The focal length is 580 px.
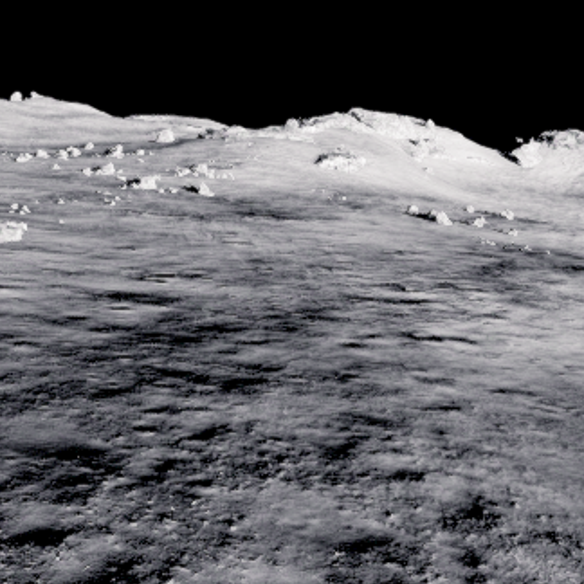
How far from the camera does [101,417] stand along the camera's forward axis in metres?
9.44

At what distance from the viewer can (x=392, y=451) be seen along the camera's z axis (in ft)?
34.7

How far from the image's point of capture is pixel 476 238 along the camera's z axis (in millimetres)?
52831

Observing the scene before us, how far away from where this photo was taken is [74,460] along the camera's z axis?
795 centimetres

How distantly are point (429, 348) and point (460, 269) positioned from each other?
16.3 meters

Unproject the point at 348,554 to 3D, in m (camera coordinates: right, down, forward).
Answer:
(0.61, 3.14, 7.35)

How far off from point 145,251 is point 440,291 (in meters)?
13.3

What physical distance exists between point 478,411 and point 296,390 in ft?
13.2

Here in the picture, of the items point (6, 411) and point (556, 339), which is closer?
point (6, 411)

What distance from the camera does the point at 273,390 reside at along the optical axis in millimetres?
12336

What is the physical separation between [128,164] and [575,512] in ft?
235

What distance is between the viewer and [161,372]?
1208 cm

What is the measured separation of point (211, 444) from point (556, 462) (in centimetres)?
643

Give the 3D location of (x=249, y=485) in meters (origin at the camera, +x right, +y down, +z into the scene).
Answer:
(-0.66, 2.73, 8.35)

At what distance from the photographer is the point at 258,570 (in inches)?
261

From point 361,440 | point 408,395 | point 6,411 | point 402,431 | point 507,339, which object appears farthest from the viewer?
point 507,339

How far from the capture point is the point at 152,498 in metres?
7.49

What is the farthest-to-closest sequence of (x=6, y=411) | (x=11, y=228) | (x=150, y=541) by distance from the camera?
(x=11, y=228) → (x=6, y=411) → (x=150, y=541)

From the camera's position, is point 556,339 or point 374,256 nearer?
point 556,339

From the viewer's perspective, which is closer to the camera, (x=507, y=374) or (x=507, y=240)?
(x=507, y=374)

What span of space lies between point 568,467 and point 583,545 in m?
2.78

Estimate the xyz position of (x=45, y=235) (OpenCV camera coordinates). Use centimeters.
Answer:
(-1201, -276, 2635)

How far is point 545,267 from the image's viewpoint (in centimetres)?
3913
